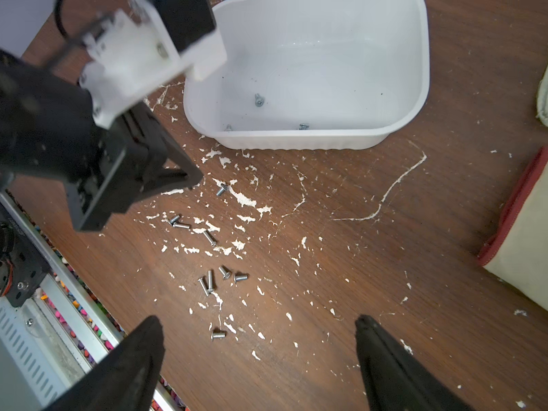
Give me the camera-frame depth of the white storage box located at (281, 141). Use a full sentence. In this image, the depth of the white storage box located at (281, 141) is roughly 24.8 cm.
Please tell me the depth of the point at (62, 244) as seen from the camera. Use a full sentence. The z-distance from the camera to the point at (62, 244) is 32.0 cm.
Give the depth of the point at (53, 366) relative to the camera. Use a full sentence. Along the camera's viewing axis, the point at (53, 366) is 28.8 cm out.
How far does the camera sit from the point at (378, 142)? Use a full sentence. The distance between the lens and the point at (378, 142) is 25.6 cm.
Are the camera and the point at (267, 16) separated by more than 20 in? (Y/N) N
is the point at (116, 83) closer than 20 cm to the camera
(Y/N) Y
